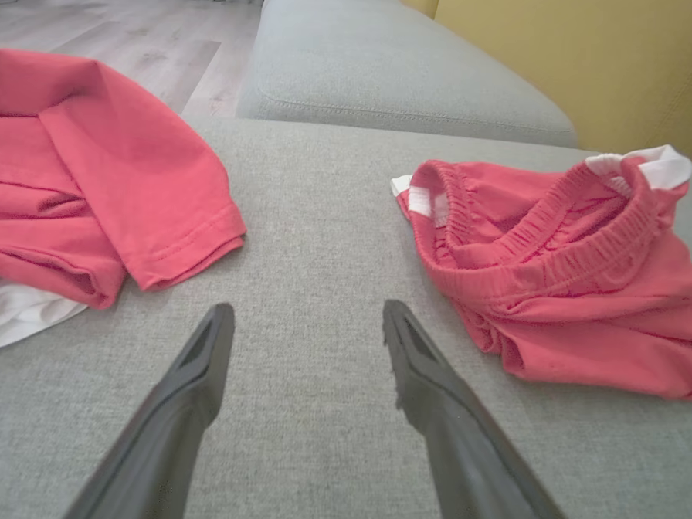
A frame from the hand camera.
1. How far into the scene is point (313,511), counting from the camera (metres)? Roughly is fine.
The depth is 0.13 metres.
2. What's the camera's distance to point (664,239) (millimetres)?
204 millimetres from the camera.
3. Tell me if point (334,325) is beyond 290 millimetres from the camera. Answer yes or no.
No.
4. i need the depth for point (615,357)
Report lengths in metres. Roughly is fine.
0.18 metres from the camera.
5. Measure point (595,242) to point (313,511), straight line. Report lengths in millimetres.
About 162 millimetres.
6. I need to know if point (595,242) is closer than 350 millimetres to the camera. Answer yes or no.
Yes.
